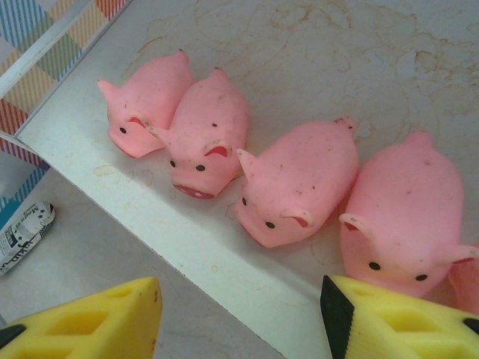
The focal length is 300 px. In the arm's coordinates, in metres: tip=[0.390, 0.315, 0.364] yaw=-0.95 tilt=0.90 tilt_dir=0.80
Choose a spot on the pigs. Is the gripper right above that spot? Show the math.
Pigs: pixel (299, 187)
Where the gripper would land: (249, 293)
Gap right in the picture: about 0.021 m
Gap up in the picture: about 0.028 m
Picture right, in the arm's axes = (cos(yaw), sin(yaw)) = (cos(-0.95), sin(-0.95)) = (0.582, -0.813)
Picture up, in the arm's axes = (-sin(yaw), cos(yaw)) = (0.813, 0.582)
Move = gap right * picture right + gap up * picture up = 0.021 * (0.582, -0.813) + 0.028 * (0.813, 0.582) = (0.035, -0.001) m
New position = tip + move = (0.390, 0.315) + (0.035, -0.001) = (0.425, 0.314) m
Length of the move = sqrt(0.035^2 + (-0.001)^2) = 0.035 m
Lined up (within 0.02 m)? 0.035 >= 0.02, so no
